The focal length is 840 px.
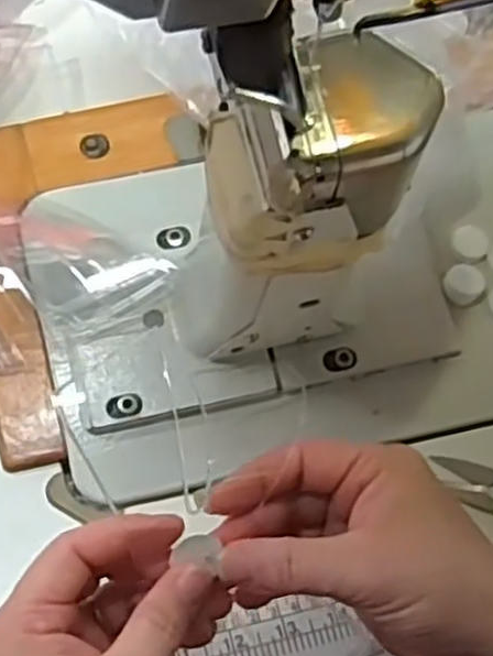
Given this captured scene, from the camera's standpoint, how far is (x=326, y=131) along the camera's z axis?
28.5 cm

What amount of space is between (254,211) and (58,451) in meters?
0.18

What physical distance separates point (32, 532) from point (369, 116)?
0.827ft

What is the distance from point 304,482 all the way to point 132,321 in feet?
0.50

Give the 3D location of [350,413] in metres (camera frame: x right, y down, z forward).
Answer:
(0.054, 0.045, 0.437)

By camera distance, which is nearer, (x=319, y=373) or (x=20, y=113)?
(x=319, y=373)

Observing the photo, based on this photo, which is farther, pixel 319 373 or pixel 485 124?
pixel 485 124

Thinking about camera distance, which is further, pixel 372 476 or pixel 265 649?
pixel 265 649

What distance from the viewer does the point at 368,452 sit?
32.1cm

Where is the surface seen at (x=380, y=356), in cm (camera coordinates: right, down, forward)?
(7.0, 1.6, 44.4)

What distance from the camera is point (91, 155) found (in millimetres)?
479

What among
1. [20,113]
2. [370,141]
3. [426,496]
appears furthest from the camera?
[20,113]

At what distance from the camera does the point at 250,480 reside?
31.8 cm

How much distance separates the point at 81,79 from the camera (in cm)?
54.2

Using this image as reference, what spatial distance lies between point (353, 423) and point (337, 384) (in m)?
0.02

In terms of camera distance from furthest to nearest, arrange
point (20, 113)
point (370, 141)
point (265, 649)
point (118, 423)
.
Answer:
point (20, 113) > point (118, 423) > point (265, 649) > point (370, 141)

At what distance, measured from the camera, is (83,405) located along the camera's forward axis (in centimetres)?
42.4

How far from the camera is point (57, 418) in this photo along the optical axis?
423 mm

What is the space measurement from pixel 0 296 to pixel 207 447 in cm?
13.3

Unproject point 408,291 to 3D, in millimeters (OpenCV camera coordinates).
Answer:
(85, -18, 446)

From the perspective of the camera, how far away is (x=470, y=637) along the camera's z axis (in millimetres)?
289

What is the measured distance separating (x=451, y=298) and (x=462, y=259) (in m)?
0.02

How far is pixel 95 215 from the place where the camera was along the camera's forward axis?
456 mm
